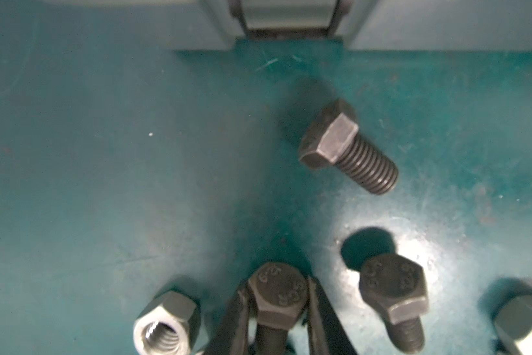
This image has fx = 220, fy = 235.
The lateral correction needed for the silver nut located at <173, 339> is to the left.
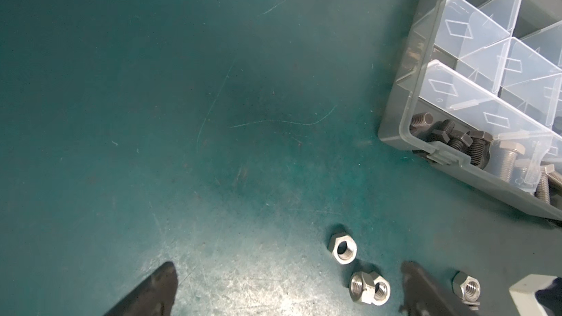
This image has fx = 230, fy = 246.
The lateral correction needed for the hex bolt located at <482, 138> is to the right.
